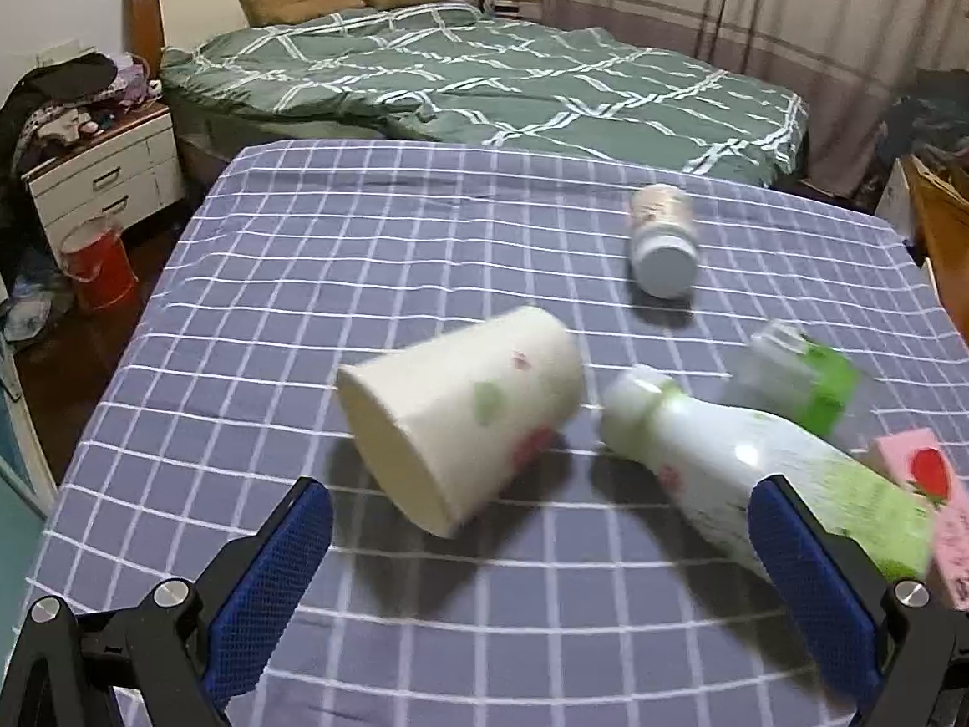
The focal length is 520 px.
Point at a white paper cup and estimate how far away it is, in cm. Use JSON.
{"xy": [464, 417], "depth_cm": 17.0}
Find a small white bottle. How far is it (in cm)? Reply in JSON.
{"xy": [662, 241], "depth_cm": 29.9}
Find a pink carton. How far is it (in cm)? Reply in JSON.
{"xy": [949, 530], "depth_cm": 16.2}
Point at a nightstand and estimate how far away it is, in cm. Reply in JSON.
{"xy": [109, 179], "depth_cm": 122.0}
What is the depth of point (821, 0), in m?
2.015
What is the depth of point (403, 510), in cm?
19.1
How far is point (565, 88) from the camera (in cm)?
128.1
